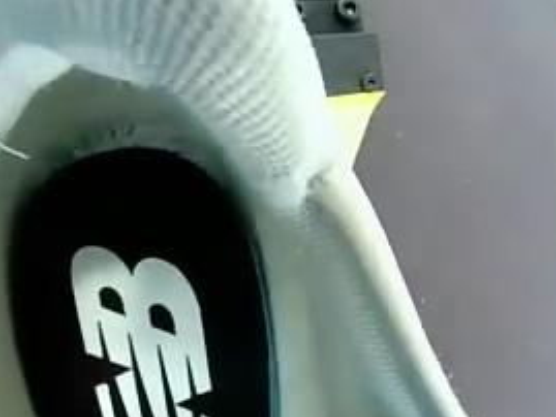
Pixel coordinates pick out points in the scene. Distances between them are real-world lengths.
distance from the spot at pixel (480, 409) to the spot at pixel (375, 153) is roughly 11.0 centimetres
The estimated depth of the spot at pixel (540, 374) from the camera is 15.8 centimetres.
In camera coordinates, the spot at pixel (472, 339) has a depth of 15.1 centimetres.
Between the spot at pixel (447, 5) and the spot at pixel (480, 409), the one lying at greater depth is the spot at pixel (447, 5).
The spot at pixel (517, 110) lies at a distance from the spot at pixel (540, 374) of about 11.8 centimetres.
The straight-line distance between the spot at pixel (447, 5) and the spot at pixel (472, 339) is 14.4 centimetres.
